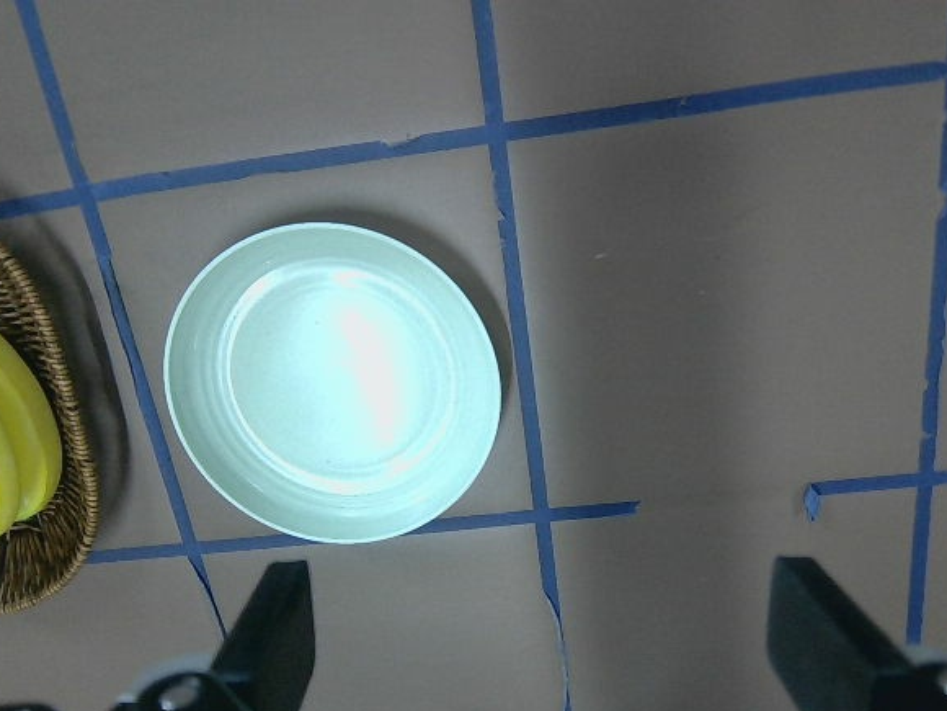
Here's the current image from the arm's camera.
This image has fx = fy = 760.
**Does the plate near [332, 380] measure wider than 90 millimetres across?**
Yes

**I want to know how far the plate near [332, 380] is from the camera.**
18.1 inches

